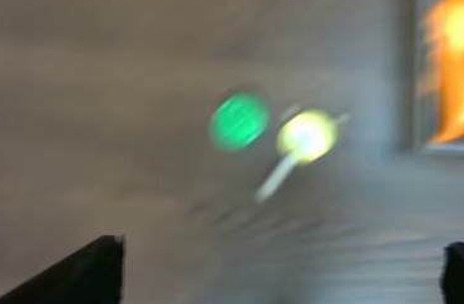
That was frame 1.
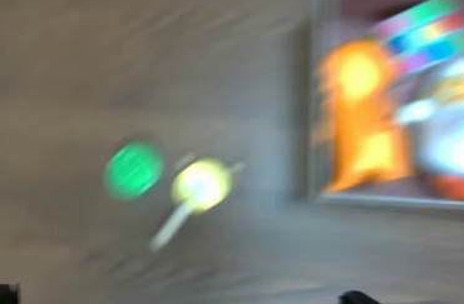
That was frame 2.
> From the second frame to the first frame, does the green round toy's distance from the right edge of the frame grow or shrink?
shrink
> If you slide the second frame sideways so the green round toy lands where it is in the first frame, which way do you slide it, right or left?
right
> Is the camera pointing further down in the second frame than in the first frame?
no
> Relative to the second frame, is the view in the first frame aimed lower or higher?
lower
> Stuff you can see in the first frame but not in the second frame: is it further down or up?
down
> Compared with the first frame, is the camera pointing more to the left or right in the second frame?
right
